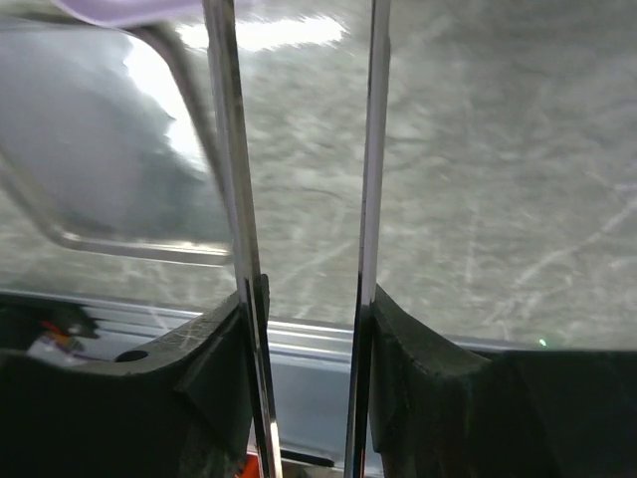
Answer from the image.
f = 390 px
Seen from the wrist camera, the thin shiny metal strip at column 266, row 437 is offset from the fingertips by 1.2 cm to the left.
